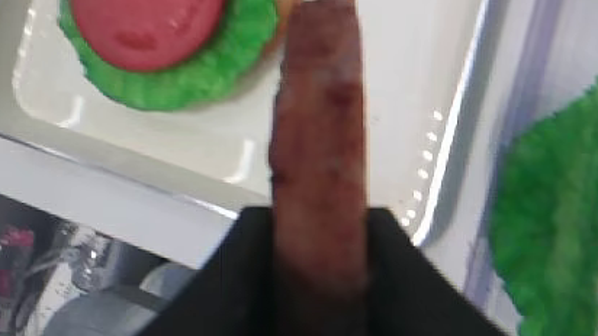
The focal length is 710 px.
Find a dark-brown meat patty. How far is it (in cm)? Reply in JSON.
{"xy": [320, 116], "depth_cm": 10.2}
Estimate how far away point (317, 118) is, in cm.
10.2
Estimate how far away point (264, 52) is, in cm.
34.5
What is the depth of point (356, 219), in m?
0.100
